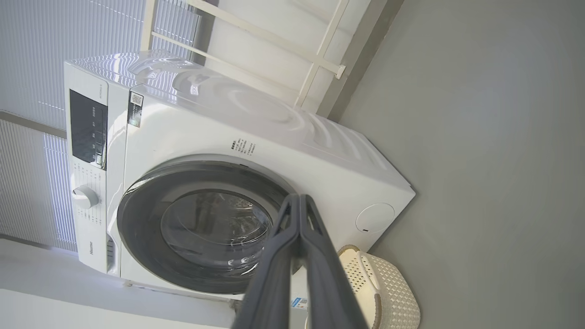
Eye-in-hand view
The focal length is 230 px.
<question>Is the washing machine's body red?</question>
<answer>No, it's white.</answer>
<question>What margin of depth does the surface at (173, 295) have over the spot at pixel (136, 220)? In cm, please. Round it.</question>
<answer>113 cm.</answer>
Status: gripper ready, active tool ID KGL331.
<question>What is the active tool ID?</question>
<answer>The active tool ID is KGL331.</answer>
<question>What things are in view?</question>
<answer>I can see a front-loading washing machine, a perforated basket, window blinds, a pale railing, a grey floor and dark gripper fingers.</answer>
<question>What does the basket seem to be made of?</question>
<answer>It seems to be made of plastic.</answer>
